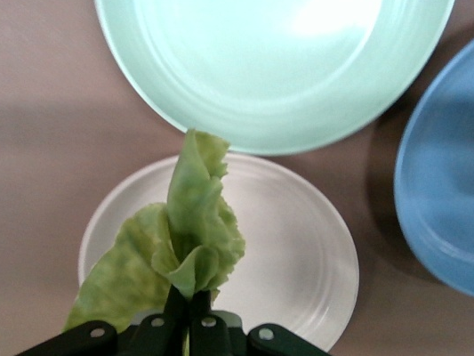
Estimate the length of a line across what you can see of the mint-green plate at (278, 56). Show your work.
Actual size ≈ 17.5 cm
Edges: (115, 56), (428, 56)
Size in the image = 428 - 115 = 313 px
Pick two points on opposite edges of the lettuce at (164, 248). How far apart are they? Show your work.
Actual size ≈ 5.0 cm
Edges: (125, 221), (218, 287)
Size in the image = √((218 - 125)² + (287 - 221)²) = 114 px
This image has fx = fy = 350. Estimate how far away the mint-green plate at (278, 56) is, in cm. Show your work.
Depth = focal length · actual size / size in the image = 350 · 17.5 / 313 = 19.6 cm
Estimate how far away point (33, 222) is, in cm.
26.5
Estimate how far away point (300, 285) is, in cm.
25.6
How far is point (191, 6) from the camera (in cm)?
20.6
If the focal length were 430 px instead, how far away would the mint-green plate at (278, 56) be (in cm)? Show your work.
Depth = focal length · actual size / size in the image = 430 · 17.5 / 313 = 24.0 cm
